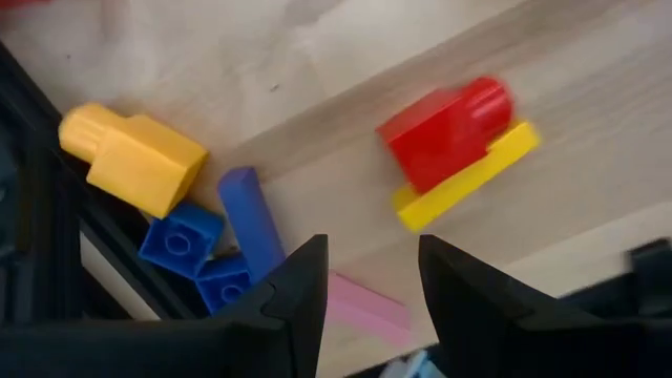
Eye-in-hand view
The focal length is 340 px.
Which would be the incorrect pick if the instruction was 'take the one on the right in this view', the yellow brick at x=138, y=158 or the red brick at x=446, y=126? the yellow brick
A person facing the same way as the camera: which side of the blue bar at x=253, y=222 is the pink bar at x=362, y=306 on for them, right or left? right
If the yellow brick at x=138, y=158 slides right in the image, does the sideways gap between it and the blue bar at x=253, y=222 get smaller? yes
